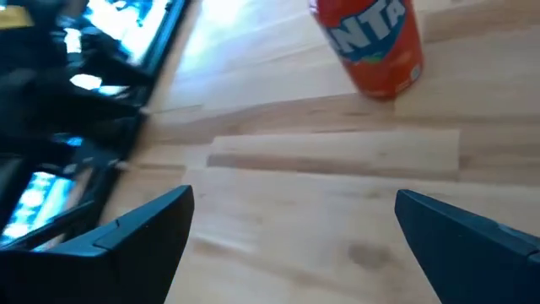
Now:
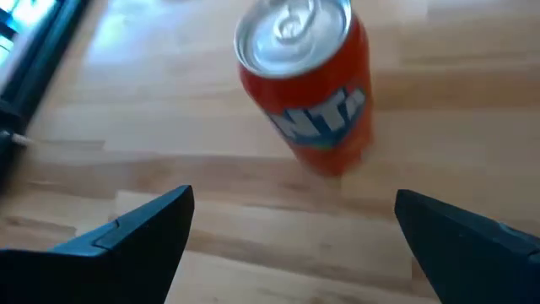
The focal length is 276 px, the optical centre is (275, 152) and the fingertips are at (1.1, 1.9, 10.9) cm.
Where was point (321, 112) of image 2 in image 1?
[368, 19]
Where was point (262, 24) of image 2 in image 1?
out of view
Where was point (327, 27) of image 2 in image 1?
out of view
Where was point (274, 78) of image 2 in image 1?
out of view
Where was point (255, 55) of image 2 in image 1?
out of view
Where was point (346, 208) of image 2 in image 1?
[401, 122]
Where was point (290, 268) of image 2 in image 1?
[354, 173]
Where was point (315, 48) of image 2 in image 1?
out of view
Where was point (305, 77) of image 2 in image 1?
out of view
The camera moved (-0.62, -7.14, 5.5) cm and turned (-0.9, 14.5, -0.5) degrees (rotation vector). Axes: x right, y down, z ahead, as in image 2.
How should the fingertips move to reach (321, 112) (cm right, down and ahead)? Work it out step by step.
Match in image 1: (368, 19)
Lens distortion: small
Corrected for the turn = (368, 19) rotated by (0.9, -14.5, 0.5) degrees = (296, 21)
Parallax in y = 21 − 112 = -91 px
Pixels from centre = 21 − 152 = -131 px
Depth = (focal length × move down − pixels from centre × move ahead) ÷ parallax = (276 × (-7.14) − (-131) × 5.5) ÷ (-91) = (-1970.64 − (-720.5)) ÷ (-91) = -1250.14 ÷ (-91) = 13.7 cm
Right of the camera = (x − centre x) × depth ÷ focal length = (321 − 275) × 13.7 ÷ 276 = 2.3 cm
Down from the camera = (y − centre y) × depth ÷ focal length = (112 − 152) × 13.7 ÷ 276 = -2.0 cm
From the fingertips = (right, down, depth) − fingertips = (2.3, -2.0, 13.7) − (1.1, 1.9, 10.9) = (1.2, -3.9, 2.8) cm
Between the fingers? no
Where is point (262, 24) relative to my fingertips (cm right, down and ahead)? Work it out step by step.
Match in image 1: out of view, so can't triangulate
Depth ≈ 12.9 cm
Right of the camera = (x − centre x) × depth ÷ focal length = (262 − 275) × 12.9 ÷ 276 = -0.6 cm
Down from the camera = (y − centre y) × depth ÷ focal length = (24 − 152) × 12.9 ÷ 276 = -6.0 cm
From the fingertips = (right, down, depth) − fingertips = (-0.6, -6.0, 12.9) − (1.1, 1.9, 10.9) = (-1.7, -7.9, 2.0) cm
Between the fingers? no
